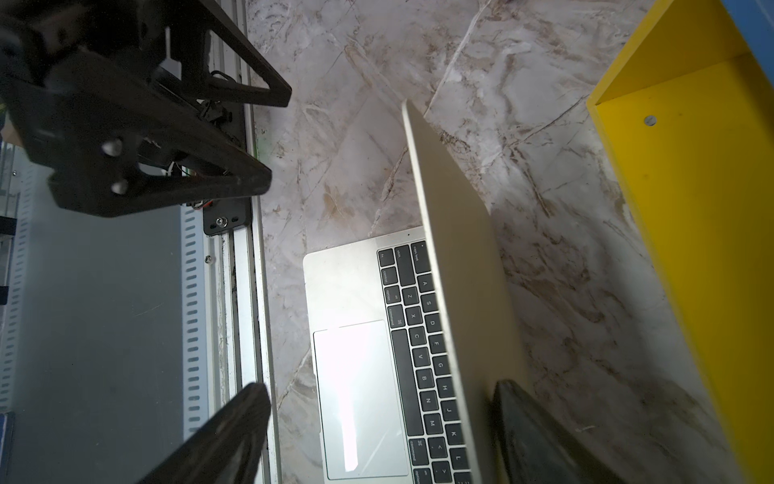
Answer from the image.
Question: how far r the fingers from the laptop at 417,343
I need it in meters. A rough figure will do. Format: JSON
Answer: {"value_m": 0.19}

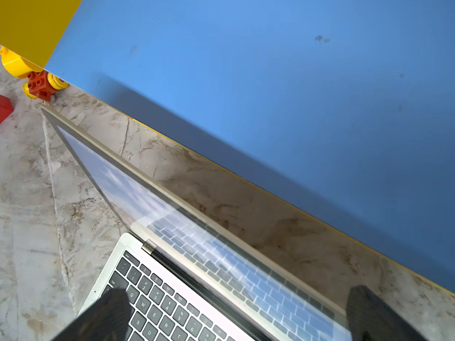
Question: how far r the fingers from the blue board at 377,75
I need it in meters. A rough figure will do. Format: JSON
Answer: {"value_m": 0.15}

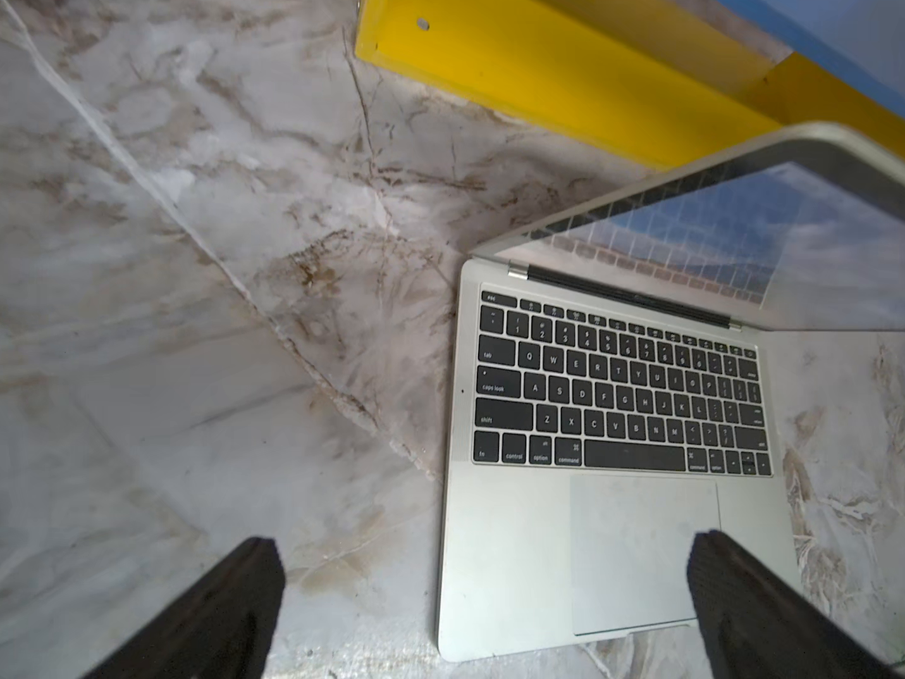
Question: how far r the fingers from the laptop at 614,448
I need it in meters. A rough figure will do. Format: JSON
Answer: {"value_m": 0.22}

